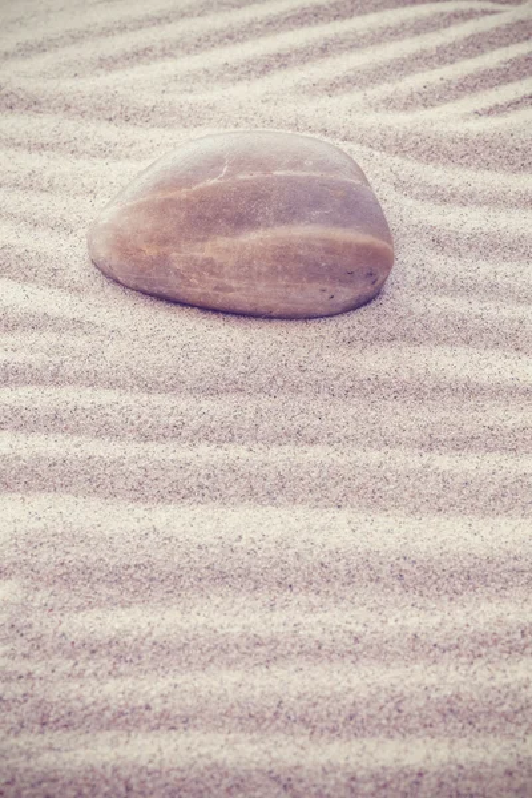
[INFO] longest extent of the smooth stone: 6.2 centimeters
